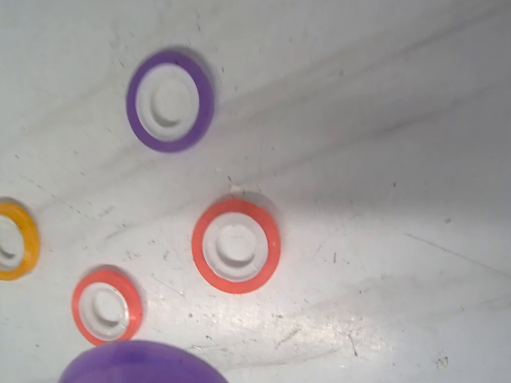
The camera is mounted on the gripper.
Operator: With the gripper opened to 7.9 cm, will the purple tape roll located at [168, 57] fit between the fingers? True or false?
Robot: True.
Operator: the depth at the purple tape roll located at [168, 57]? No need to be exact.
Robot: 0.20 m.
